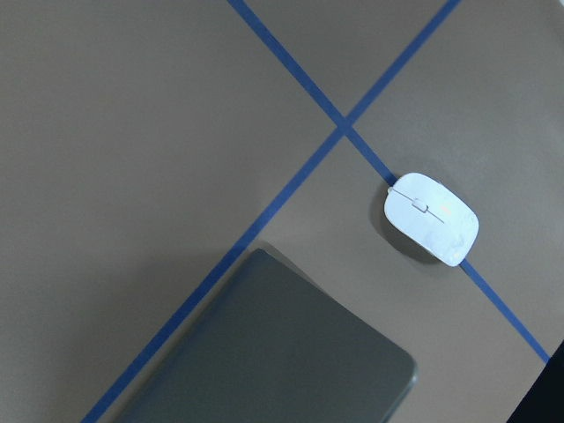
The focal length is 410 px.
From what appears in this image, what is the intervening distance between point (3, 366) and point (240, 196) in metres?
0.210

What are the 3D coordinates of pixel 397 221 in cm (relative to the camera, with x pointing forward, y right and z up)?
(36.9, 10.4, -0.8)

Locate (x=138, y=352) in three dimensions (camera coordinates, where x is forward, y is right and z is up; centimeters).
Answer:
(32.1, -11.3, -10.9)

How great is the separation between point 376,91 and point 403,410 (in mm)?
321

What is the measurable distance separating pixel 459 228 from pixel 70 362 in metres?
0.351

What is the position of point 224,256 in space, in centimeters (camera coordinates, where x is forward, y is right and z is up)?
(33.7, -4.8, -3.6)

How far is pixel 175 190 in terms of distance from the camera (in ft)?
1.039

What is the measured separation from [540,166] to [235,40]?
356 mm

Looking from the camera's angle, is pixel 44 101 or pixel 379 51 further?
pixel 379 51

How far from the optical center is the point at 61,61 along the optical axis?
0.278 m

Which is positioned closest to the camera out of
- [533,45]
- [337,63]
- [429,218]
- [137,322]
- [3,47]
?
[3,47]

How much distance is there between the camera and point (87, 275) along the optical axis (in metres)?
0.302

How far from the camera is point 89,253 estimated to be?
30.1 cm

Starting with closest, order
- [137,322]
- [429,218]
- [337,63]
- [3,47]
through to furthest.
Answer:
[3,47] → [137,322] → [337,63] → [429,218]

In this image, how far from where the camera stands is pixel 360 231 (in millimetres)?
379

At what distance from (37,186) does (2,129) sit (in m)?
0.042

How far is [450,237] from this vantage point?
38.7 cm

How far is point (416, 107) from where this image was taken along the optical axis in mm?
383

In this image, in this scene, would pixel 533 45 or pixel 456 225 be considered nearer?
pixel 456 225

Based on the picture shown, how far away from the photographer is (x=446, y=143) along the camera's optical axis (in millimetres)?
399

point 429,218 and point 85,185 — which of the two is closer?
point 85,185

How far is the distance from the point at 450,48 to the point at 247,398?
0.355 m

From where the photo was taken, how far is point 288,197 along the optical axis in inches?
13.80
